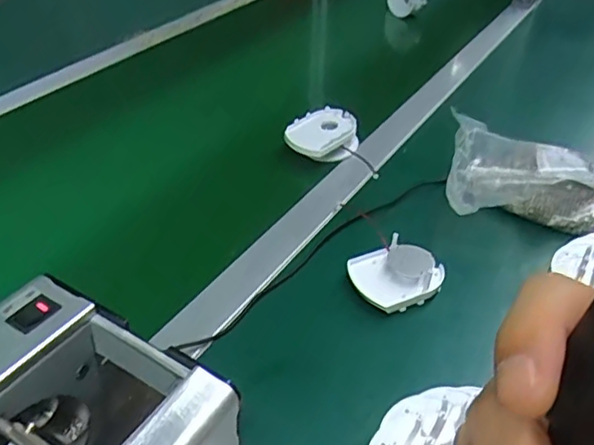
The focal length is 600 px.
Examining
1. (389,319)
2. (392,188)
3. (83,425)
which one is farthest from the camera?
(392,188)

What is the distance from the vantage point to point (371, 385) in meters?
0.429

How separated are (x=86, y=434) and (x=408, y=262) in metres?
0.297

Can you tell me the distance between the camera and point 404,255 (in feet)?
1.736

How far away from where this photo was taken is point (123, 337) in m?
0.279

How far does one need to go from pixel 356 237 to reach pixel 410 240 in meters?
0.050

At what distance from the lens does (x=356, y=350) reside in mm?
456

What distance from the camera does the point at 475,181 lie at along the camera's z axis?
602 millimetres

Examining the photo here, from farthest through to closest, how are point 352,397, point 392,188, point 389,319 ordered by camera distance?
point 392,188 > point 389,319 > point 352,397

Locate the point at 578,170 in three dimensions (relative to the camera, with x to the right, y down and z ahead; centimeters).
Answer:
(29.3, -5.4, 62.8)

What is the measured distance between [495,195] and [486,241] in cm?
5.0

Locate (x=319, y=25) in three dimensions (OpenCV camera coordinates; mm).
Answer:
(55, -481, 1474)

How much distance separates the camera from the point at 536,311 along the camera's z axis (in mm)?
152

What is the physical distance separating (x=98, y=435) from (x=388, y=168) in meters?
0.569

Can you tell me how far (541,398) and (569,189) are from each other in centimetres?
52.3

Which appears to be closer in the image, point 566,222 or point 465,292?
point 465,292

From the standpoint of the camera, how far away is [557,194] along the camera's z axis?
0.605 meters

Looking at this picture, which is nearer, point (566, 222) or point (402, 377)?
point (402, 377)

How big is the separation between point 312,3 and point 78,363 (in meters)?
1.281

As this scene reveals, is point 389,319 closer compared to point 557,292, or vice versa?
point 557,292

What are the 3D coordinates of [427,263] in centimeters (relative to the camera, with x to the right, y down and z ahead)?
(11.4, 3.6, 52.3)

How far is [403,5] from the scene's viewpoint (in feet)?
3.623

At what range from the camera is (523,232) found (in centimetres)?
60.8
